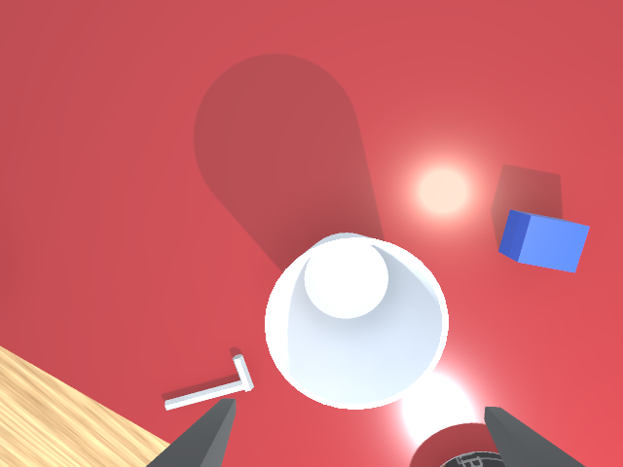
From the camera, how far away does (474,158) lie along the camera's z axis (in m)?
0.269

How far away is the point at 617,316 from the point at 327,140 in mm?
238

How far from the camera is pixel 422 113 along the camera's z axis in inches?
10.41

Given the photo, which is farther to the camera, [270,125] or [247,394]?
[247,394]

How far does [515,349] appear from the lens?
0.294 m

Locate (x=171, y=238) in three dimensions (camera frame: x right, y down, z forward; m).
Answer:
(-0.097, 0.004, 0.284)

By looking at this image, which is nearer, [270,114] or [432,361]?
[432,361]

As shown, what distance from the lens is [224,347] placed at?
11.77 inches

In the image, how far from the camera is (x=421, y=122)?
266mm

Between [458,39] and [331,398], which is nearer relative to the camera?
[331,398]

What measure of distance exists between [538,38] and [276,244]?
0.212 m

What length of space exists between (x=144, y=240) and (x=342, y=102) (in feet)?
0.540

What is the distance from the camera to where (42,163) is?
27.6 cm

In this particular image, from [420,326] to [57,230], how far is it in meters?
0.250

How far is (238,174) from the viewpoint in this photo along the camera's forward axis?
10.81 inches

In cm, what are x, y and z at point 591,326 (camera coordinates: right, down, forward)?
(19.8, 6.6, 29.0)

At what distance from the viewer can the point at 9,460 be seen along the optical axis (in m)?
0.322
